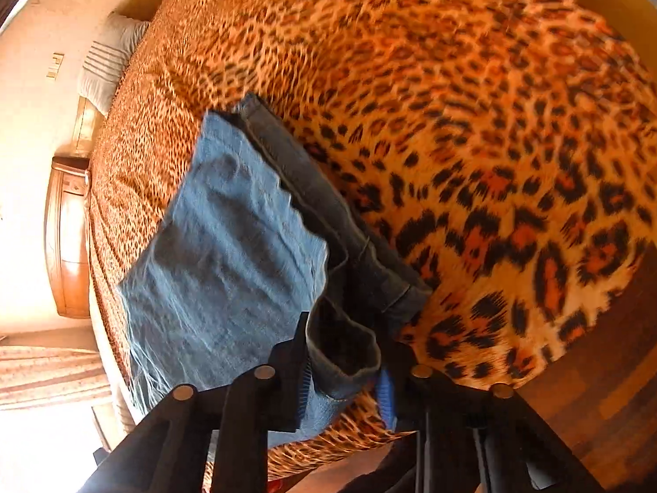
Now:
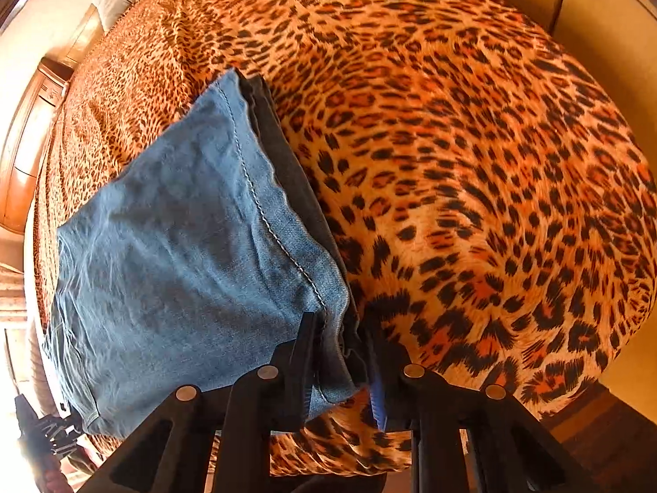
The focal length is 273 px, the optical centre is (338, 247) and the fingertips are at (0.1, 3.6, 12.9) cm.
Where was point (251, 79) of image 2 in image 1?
[245, 101]
